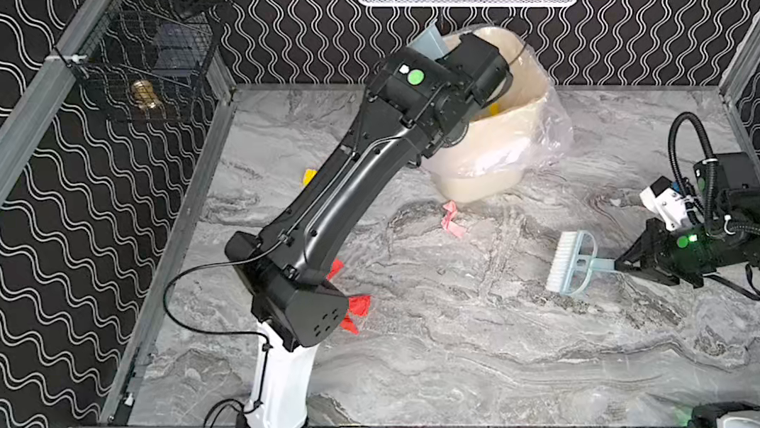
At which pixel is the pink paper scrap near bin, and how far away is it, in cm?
(454, 228), 98.5 cm
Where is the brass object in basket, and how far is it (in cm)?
(144, 94), 83.4 cm
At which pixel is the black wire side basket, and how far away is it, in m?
(150, 50), 0.943 m
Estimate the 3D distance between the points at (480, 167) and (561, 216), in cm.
23.6
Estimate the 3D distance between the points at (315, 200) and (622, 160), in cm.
78.8
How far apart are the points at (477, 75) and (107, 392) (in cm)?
81.0
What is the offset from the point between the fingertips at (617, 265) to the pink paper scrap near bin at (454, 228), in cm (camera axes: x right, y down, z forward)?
-23.6, -2.0, 21.4
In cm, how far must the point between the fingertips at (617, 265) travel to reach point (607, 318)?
17.3
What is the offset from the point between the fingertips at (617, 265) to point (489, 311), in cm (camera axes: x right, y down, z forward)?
-17.7, 10.8, 13.1
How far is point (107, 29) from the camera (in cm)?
78.5
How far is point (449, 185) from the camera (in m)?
1.002
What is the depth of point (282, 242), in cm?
47.8
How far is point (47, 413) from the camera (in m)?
0.717
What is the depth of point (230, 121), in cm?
117.7
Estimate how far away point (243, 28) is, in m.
1.148
